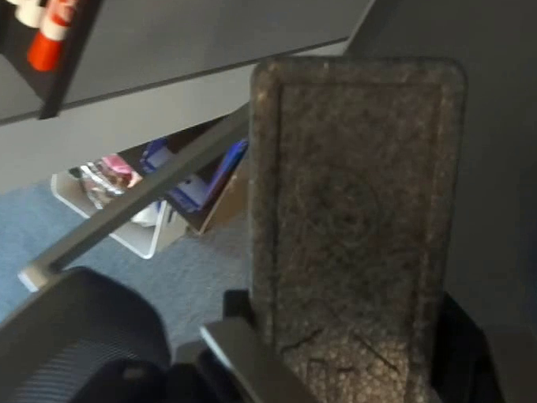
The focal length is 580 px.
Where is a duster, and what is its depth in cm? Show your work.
Position in the image: (351, 201)
Opposite edges: (252, 248), (446, 258)
Apparent size = √((446 - 252)² + (258 - 248)²) = 194 px
Actual size ≈ 4.9 cm
Distance = focal length · actual size / apparent size = 580 · 4.9 / 194 = 14.6 cm
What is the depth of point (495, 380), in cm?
12.1
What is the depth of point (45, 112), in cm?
42.3
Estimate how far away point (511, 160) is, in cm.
37.9
